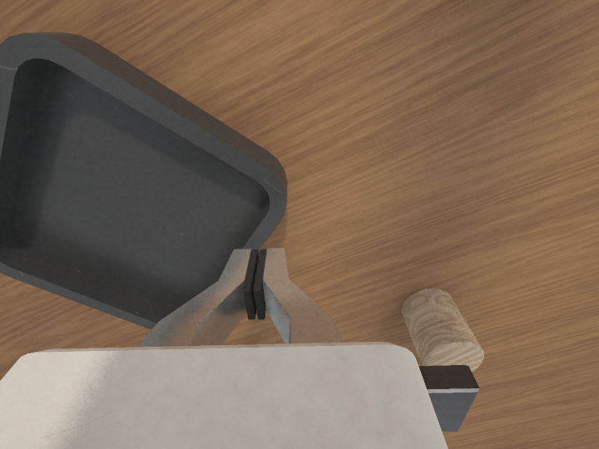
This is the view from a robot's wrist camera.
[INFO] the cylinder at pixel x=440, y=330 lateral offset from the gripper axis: Right 88 mm
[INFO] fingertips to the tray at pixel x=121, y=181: 83 mm
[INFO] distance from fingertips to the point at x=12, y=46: 108 mm
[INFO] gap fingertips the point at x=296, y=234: 54 mm
